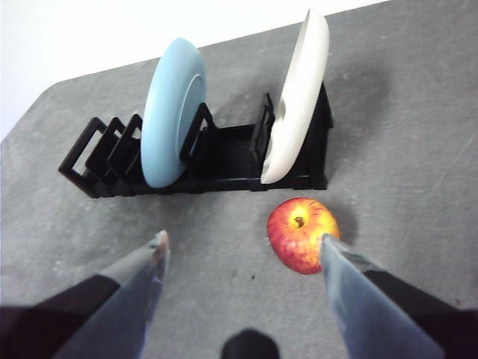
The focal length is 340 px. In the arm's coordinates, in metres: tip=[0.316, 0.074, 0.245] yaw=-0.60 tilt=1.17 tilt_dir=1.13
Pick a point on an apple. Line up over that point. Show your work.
Apple: at (302, 234)
Going straight down, the gripper lands: below the picture
Error right in the picture ≈ 0.002 m
Error up in the picture ≈ 0.108 m
Picture right, in the arm's axes = (cos(yaw), sin(yaw)) = (cos(-0.60), sin(-0.60)) = (0.825, -0.565)
Picture up, in the arm's axes = (-sin(yaw), cos(yaw)) = (0.565, 0.825)
Move = error right * picture right + error up * picture up = 0.002 * (0.825, -0.565) + 0.108 * (0.565, 0.825) = (0.063, 0.088) m
Target = tip + move = (0.316, 0.074) + (0.063, 0.088) = (0.379, 0.162) m
Distance to move = sqrt(0.063^2 + 0.088^2) = 0.108 m
Already lined up (within 0.02 m)? 0.108 >= 0.02, so no
